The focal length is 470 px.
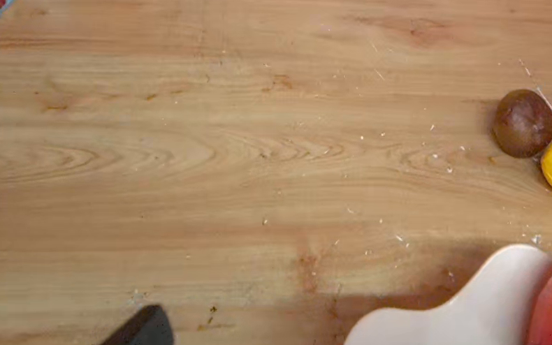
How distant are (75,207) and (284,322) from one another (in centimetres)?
16.9

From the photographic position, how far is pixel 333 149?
0.40 meters

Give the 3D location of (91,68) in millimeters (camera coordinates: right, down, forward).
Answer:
(-162, -94, 480)

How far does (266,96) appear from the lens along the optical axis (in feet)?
1.46

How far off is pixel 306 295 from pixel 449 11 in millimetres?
364

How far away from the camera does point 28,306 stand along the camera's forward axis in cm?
34.4

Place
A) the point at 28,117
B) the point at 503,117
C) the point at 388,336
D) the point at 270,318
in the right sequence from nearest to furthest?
the point at 388,336 → the point at 270,318 → the point at 503,117 → the point at 28,117

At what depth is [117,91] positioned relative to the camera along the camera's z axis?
1.500ft

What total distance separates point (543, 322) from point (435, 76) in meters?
0.27

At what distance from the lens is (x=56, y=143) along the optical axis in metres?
0.42

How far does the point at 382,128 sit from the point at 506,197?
0.12 metres

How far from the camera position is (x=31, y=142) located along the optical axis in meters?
0.43

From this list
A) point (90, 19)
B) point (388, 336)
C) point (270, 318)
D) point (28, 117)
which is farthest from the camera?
point (90, 19)

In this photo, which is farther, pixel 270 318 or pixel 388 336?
pixel 270 318

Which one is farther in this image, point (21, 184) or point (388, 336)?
point (21, 184)

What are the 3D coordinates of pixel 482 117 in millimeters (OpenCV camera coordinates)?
(190, -44, 406)

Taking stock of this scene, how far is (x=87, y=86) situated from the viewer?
1.525 ft

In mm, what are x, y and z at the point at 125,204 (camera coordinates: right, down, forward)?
(-99, 16, 382)

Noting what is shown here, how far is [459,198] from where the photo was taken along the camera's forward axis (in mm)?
358

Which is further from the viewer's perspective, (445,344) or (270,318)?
(270,318)

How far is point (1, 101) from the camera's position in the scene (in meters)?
0.46

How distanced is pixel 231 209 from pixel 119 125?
0.421 ft

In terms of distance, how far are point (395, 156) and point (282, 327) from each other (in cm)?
15.1
